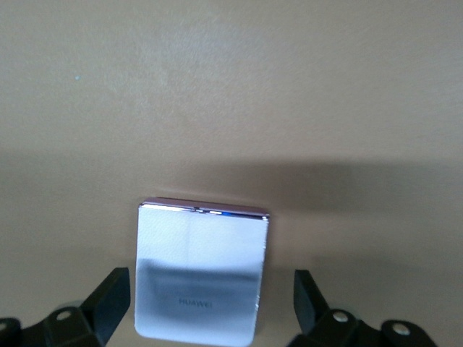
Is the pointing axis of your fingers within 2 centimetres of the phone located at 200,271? yes
